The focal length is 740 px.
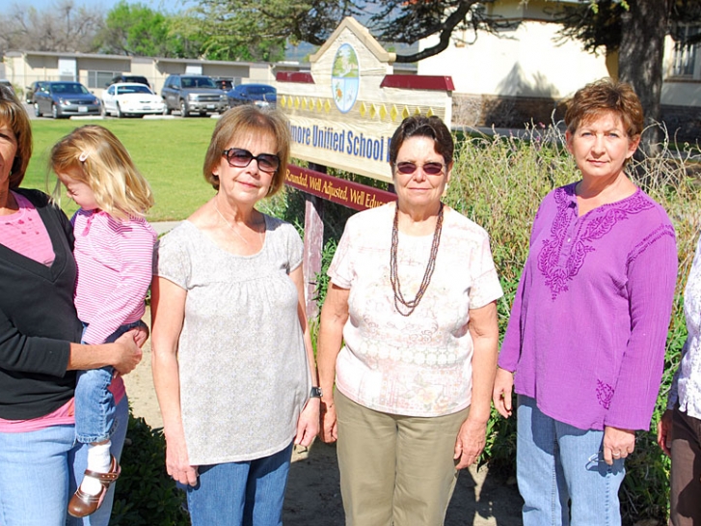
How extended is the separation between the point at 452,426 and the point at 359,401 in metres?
0.33

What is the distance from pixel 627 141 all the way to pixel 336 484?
2.49 metres

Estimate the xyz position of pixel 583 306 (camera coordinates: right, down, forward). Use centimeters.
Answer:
(76, 14, 240)

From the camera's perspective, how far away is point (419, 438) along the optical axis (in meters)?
2.51

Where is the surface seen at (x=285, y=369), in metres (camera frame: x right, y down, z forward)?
(-0.21, 0.34, 2.40)

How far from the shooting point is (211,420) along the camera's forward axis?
2.32m

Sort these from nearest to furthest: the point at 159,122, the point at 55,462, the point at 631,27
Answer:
the point at 55,462, the point at 631,27, the point at 159,122

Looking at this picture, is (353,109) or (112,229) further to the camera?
(353,109)

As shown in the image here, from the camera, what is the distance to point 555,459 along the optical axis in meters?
2.64

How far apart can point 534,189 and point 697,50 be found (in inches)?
974

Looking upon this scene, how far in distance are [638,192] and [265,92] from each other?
31.0m

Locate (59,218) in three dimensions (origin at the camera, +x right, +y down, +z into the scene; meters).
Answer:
(-0.93, -0.14, 2.39)

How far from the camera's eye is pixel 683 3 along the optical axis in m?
12.6

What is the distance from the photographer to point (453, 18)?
13575 millimetres

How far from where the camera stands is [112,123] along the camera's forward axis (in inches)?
1066

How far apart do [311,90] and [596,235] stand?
2.98 meters

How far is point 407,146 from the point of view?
2.45 metres

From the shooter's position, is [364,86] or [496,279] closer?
[496,279]

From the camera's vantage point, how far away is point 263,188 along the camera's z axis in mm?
2416

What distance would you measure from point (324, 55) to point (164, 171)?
436 inches

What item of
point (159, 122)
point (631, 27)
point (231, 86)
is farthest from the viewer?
point (231, 86)

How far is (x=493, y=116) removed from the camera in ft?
91.6
